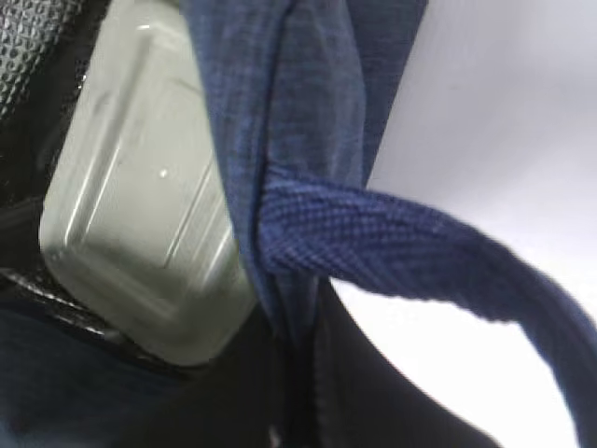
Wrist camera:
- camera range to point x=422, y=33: 22.7 cm
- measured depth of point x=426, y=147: 23.1 cm
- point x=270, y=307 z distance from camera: 9.4 cm
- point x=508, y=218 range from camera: 21.7 cm
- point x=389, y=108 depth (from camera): 23.1 cm
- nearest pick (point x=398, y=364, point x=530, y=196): point x=530, y=196
